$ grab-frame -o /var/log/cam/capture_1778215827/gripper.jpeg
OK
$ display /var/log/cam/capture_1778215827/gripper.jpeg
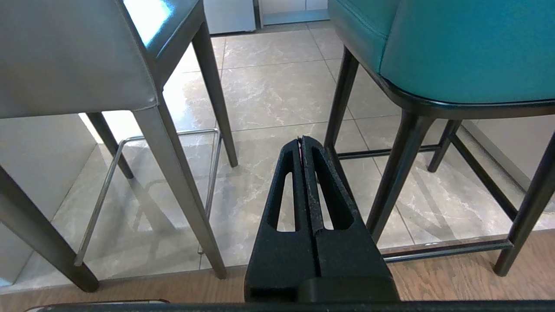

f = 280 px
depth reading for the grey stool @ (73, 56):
332 mm.
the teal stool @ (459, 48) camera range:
270 mm.
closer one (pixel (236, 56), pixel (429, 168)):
Pixel (429, 168).
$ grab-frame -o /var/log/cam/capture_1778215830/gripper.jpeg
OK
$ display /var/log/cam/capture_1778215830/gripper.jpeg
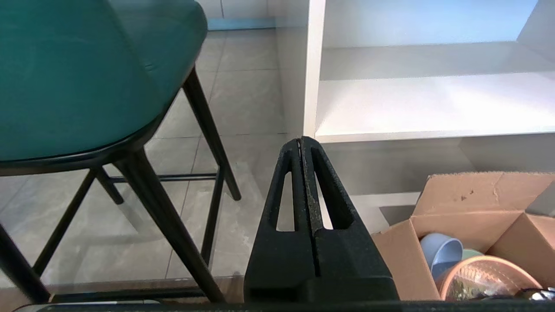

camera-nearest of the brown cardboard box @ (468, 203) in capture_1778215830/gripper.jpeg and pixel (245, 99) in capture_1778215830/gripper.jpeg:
The brown cardboard box @ (468, 203) in capture_1778215830/gripper.jpeg.
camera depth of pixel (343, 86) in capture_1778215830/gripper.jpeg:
531 mm.
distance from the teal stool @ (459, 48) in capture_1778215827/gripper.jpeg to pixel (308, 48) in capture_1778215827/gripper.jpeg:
1561 mm.
